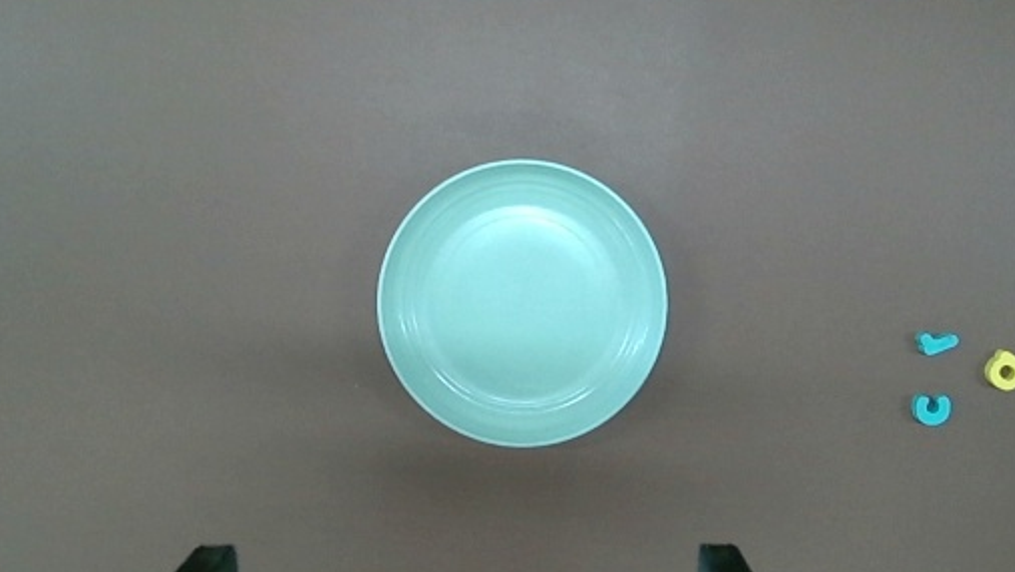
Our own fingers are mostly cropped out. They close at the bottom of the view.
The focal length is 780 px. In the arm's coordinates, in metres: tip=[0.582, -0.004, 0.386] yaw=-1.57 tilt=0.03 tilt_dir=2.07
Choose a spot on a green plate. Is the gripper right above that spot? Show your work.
Green plate: pixel (520, 304)
Where the gripper would land: (521, 299)
Offset right in the image ≈ -0.001 m
Offset up in the image ≈ -0.004 m
Image right, in the arm's axes = (cos(yaw), sin(yaw)) = (cos(-1.57), sin(-1.57)) = (0.001, -1.000)
Image up, in the arm's axes = (-sin(yaw), cos(yaw)) = (1.000, 0.001)
Move = offset right × image right + offset up × image up = -0.001 × (0.001, -1.000) + (-0.004) × (1.000, 0.001) = (-0.004, 0.001) m
Target = tip + move = (0.582, -0.004) + (-0.004, 0.001) = (0.578, -0.003) m
Distance to move = √((-0.004)² + 0.001²) = 0.004 m
Lined up (within 0.02 m)? 0.004 < 0.02, so yes
